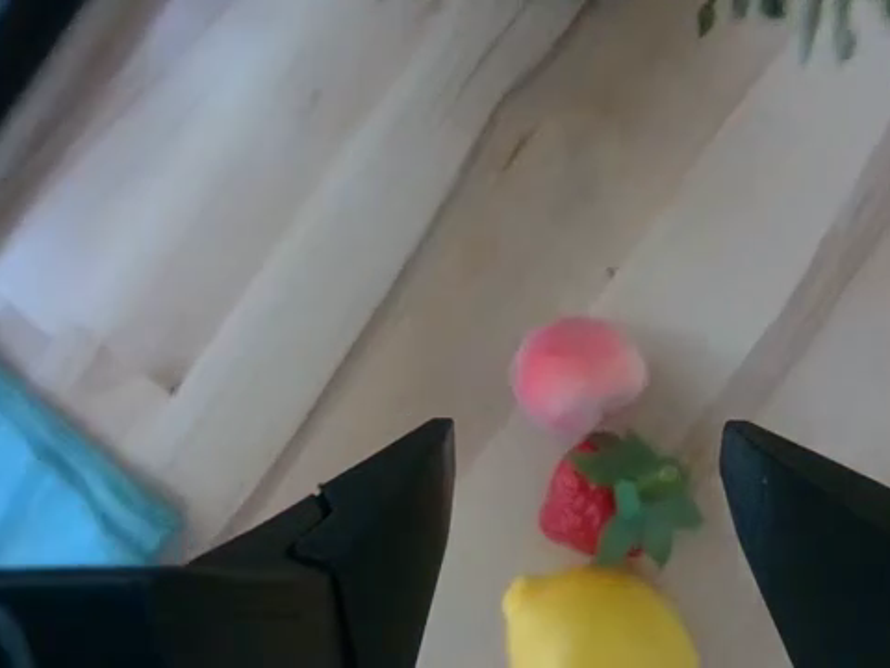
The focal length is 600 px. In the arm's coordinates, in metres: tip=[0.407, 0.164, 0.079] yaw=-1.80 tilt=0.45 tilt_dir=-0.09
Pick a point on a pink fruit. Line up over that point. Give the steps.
Pink fruit: pixel (577, 368)
Going straight down, the gripper lands at: (588, 430)
Offset right in the image: about -0.002 m
Offset up in the image: about 0.016 m
Image right, in the arm's axes = (cos(yaw), sin(yaw)) = (cos(-1.80), sin(-1.80)) = (-0.227, -0.974)
Image up, in the arm's axes = (-sin(yaw), cos(yaw)) = (0.974, -0.227)
Move = offset right * image right + offset up * image up = -0.002 * (-0.227, -0.974) + 0.016 * (0.974, -0.227) = (0.016, -0.002) m
New position = tip + move = (0.407, 0.164) + (0.016, -0.002) = (0.423, 0.162) m
Length of the move = sqrt(0.016^2 + (-0.002)^2) = 0.016 m
Lined up before moving (within 0.02 m)? 0.016 < 0.02, so yes
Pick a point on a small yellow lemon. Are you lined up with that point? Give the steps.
Small yellow lemon: pixel (596, 620)
Going straight down, the gripper lands at: (588, 430)
Offset right in the image: about 0.001 m
Offset up in the image: about -0.045 m
Image right, in the arm's axes = (cos(yaw), sin(yaw)) = (cos(-1.80), sin(-1.80)) = (-0.227, -0.974)
Image up, in the arm's axes = (-sin(yaw), cos(yaw)) = (0.974, -0.227)
Move = offset right * image right + offset up * image up = 0.001 * (-0.227, -0.974) + (-0.045) * (0.974, -0.227) = (-0.044, 0.009) m
New position = tip + move = (0.407, 0.164) + (-0.044, 0.009) = (0.363, 0.173) m
Length of the move = sqrt((-0.044)^2 + 0.009^2) = 0.045 m
Lined up (within 0.02 m)? 0.045 >= 0.02, so no
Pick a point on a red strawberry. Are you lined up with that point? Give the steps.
Red strawberry: pixel (616, 501)
Going straight down, the gripper lands at: (588, 430)
Offset right in the image: about 0.007 m
Offset up in the image: about -0.017 m
Image right, in the arm's axes = (cos(yaw), sin(yaw)) = (cos(-1.80), sin(-1.80)) = (-0.227, -0.974)
Image up, in the arm's axes = (-sin(yaw), cos(yaw)) = (0.974, -0.227)
Move = offset right * image right + offset up * image up = 0.007 * (-0.227, -0.974) + (-0.017) * (0.974, -0.227) = (-0.018, -0.003) m
New position = tip + move = (0.407, 0.164) + (-0.018, -0.003) = (0.389, 0.161) m
Length of the move = sqrt((-0.018)^2 + (-0.003)^2) = 0.018 m
Lined up (within 0.02 m)? 0.018 < 0.02, so yes
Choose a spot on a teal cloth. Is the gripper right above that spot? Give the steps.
Teal cloth: pixel (32, 492)
Going straight down, the gripper lands at: (588, 430)
Offset right in the image: about -0.171 m
Offset up in the image: about -0.019 m
Image right, in the arm's axes = (cos(yaw), sin(yaw)) = (cos(-1.80), sin(-1.80)) = (-0.227, -0.974)
Image up, in the arm's axes = (-sin(yaw), cos(yaw)) = (0.974, -0.227)
Move = offset right * image right + offset up * image up = -0.171 * (-0.227, -0.974) + (-0.019) * (0.974, -0.227) = (0.020, 0.171) m
New position = tip + move = (0.407, 0.164) + (0.020, 0.171) = (0.427, 0.335) m
Length of the move = sqrt(0.020^2 + 0.171^2) = 0.172 m
Lined up (within 0.02 m)? 0.172 >= 0.02, so no
